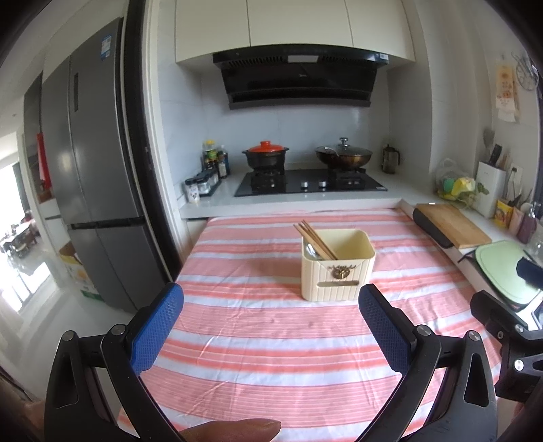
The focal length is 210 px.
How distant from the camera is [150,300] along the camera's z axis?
1127 millimetres

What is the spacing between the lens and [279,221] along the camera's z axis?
0.82 m

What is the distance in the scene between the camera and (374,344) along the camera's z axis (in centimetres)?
33.6

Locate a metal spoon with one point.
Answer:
(311,250)

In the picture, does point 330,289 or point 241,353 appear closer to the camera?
point 241,353

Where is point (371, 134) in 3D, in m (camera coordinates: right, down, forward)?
(0.691, -0.614, 1.206)

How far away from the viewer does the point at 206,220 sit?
0.93m

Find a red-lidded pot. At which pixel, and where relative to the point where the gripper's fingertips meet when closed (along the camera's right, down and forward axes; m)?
[266, 155], offset (-0.014, -0.381, 0.868)

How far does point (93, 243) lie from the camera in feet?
3.13

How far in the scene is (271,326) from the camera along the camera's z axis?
1.355 ft

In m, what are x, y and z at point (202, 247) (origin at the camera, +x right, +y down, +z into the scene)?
(-0.234, 0.076, 0.697)

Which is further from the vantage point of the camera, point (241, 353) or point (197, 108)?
point (197, 108)

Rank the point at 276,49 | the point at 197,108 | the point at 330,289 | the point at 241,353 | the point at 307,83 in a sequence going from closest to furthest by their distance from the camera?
the point at 241,353 < the point at 330,289 < the point at 276,49 < the point at 307,83 < the point at 197,108

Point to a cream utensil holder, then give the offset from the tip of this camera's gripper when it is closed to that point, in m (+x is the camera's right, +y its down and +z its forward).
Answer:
[338, 269], offset (0.139, 0.054, 0.275)

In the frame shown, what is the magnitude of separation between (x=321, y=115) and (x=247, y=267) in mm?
1085

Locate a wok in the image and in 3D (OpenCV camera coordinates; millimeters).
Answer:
(343, 155), at (350, -334, 919)

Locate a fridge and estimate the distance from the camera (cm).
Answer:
(92, 177), 76.1 cm

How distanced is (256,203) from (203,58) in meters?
0.81

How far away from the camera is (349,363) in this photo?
0.31 m

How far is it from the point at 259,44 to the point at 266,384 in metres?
1.19

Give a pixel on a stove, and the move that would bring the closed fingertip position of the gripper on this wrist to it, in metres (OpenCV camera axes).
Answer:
(311, 184), offset (0.209, -0.243, 0.904)

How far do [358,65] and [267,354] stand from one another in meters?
1.30

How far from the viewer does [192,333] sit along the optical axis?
15.60 inches
